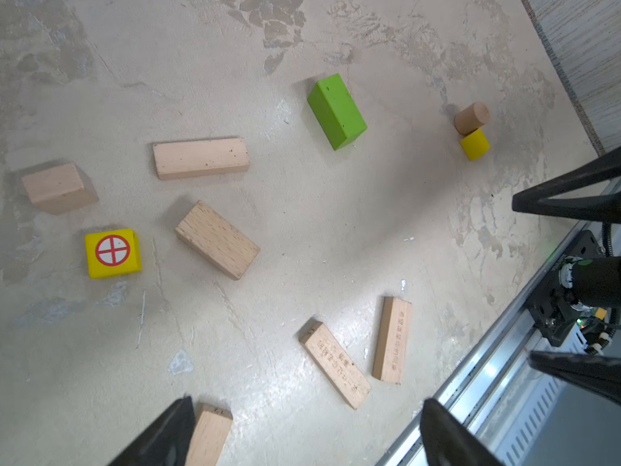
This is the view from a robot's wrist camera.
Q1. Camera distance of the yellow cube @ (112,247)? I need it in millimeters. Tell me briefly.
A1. In camera coordinates, the yellow cube @ (112,247) has a depth of 192 millimeters.

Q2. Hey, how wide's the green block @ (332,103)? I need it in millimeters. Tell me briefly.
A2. The green block @ (332,103) measures 40 millimeters across.

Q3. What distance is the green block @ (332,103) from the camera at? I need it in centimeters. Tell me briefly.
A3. From where the picture was taken, the green block @ (332,103) is about 26.9 centimeters away.

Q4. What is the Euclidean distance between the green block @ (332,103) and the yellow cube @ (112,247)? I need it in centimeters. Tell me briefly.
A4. The green block @ (332,103) and the yellow cube @ (112,247) are 22.2 centimeters apart.

